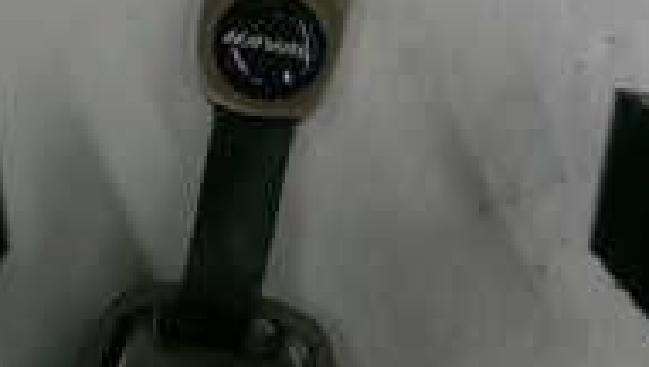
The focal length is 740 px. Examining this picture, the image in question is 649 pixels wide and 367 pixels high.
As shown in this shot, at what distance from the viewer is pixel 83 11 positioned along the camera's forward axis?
0.109 m

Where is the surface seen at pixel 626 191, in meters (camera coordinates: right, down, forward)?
(0.035, 0.001, 0.092)

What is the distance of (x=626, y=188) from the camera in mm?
92

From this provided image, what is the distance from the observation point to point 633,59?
0.387ft

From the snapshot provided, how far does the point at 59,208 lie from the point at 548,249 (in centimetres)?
7.3

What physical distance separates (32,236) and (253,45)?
0.143 feet

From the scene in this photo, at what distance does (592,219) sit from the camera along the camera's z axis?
117 millimetres

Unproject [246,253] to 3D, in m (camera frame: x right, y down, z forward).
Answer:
(-0.011, 0.009, 0.098)

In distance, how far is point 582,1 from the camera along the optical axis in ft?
0.385

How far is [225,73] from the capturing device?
3.96 inches

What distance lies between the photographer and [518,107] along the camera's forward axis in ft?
0.380

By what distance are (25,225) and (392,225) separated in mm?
55

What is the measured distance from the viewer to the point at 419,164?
4.49 inches

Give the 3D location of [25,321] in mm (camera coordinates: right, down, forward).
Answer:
(-44, 20, 107)

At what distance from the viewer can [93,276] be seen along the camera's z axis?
10.8 centimetres

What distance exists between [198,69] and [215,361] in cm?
4.3

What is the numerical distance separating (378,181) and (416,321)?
0.021 m
